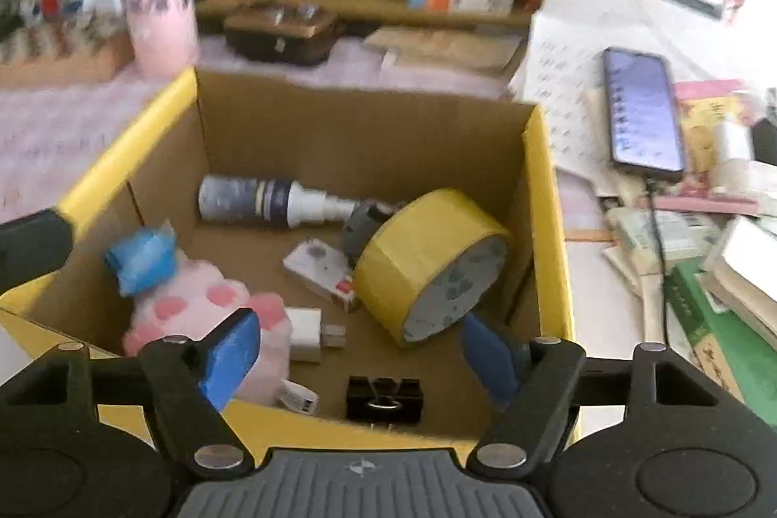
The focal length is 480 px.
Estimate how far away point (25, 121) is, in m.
0.484
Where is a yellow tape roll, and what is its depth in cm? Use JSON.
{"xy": [428, 263], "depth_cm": 23.6}
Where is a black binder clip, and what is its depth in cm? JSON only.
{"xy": [385, 400], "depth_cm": 24.2}
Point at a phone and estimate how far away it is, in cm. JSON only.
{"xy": [639, 110], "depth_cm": 39.3}
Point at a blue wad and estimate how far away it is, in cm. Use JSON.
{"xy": [141, 257], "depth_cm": 22.6}
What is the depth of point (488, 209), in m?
0.328
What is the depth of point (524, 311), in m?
0.224
